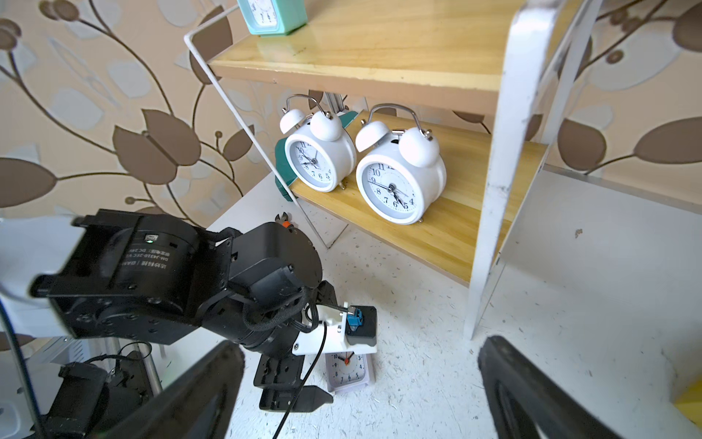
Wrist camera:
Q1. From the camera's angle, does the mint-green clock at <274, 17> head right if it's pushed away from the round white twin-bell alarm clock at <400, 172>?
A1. No

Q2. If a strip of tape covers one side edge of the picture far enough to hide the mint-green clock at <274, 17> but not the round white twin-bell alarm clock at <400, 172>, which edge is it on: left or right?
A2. Left

